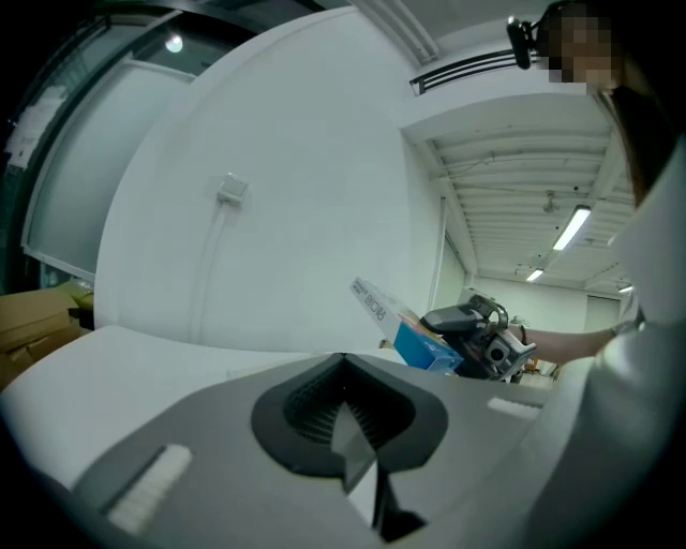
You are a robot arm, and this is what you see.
How far does the camera sit from pixel 437,158?
A: 102.7 inches
B: 29.9 inches
C: 190.3 inches
D: 55.4 inches
Answer:
D
How far away from the viewer does the package seen at 419,346 sit?
A: 15.6 inches
B: 3.0 inches
C: 9.0 inches
D: 5.2 inches
Answer:
D
distance camera pixel 297,236
A: 24.6 inches
B: 12.9 inches
Answer:
A
